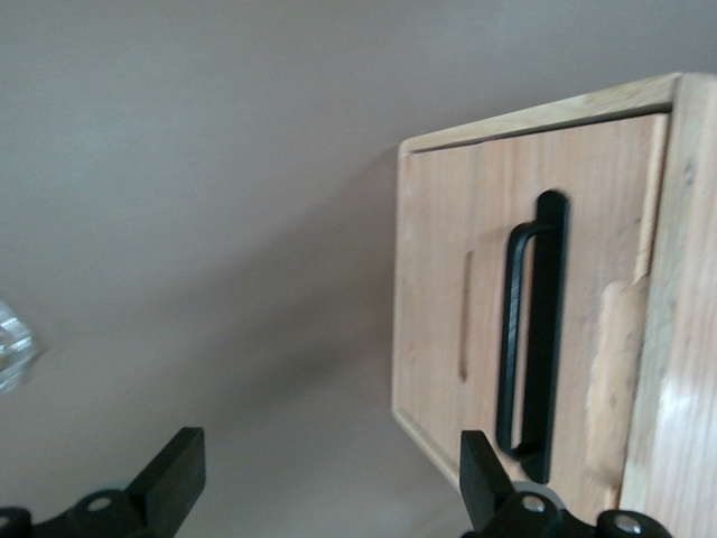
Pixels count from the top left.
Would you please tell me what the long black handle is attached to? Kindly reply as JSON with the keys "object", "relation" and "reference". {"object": "long black handle", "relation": "on", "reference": "front of the wooden cabinet"}
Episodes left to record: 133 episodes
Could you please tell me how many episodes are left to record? There are 133 episodes left to record.
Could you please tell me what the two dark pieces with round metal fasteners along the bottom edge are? They are the fingers of the gripper.
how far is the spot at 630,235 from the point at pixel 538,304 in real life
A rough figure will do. Approximately 74 mm.
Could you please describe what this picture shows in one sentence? A pale wooden cabinet with a black handle stands out against a plain grey surface, with two black gripper fingers at the bottom of the view and a clear, shiny object partly visible at the left edge.
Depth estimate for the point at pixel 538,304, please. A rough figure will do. Approximately 281 mm.
